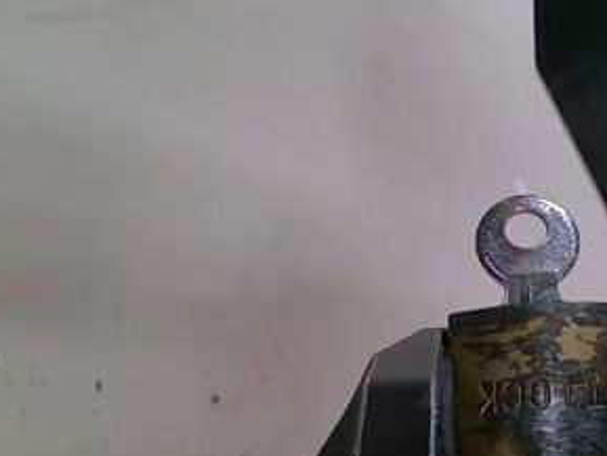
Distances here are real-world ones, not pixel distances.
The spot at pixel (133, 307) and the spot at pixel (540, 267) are 3.6 in apart.
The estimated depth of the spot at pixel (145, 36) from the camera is 7.3 in.
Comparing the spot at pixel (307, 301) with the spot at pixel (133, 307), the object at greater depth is the spot at pixel (307, 301).
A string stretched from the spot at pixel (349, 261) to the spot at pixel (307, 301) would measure 0.7 in.
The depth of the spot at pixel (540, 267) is 3.8 in.
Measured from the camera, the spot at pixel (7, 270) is 5.9 in away.
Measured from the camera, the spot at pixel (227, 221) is 7.2 in away.
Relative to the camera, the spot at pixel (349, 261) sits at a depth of 7.8 in.
